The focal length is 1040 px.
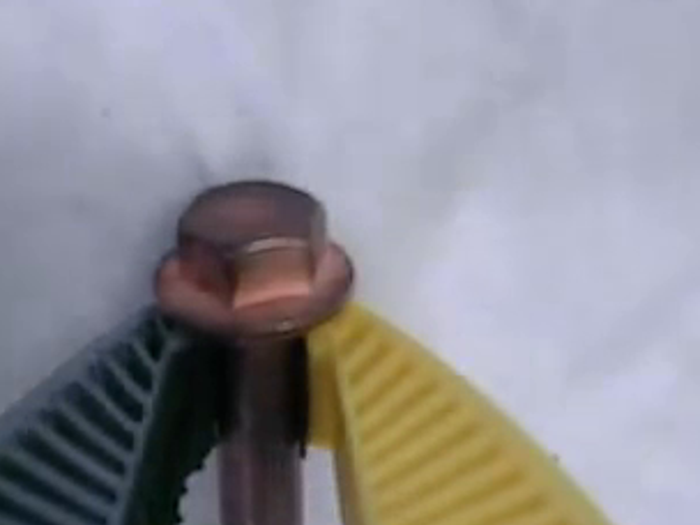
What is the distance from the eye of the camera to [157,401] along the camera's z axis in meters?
0.10

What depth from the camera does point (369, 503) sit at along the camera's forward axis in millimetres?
97

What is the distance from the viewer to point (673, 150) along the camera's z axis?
0.377ft

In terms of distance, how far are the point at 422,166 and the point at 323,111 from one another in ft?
0.04

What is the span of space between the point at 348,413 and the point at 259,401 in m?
0.01

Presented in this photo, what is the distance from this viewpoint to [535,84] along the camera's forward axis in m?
0.11

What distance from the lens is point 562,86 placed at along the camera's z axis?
0.11 metres

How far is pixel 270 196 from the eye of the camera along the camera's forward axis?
11.1 cm

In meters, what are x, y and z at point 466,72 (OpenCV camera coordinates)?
(0.012, -0.020, 0.110)

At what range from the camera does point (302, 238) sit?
106 millimetres

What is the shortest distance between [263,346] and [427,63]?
0.113ft

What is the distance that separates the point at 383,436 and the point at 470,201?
3.0cm

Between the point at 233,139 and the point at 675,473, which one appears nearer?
the point at 233,139

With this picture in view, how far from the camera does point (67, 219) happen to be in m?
0.12

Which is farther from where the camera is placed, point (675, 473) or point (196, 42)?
point (675, 473)

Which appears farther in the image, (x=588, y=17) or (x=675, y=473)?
(x=675, y=473)

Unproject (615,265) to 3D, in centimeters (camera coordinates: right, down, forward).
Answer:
(3.1, 0.0, 12.2)

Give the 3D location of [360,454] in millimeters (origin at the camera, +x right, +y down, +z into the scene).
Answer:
(1, 18, 101)

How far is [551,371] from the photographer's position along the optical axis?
0.13 metres

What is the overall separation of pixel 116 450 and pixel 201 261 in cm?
2.0
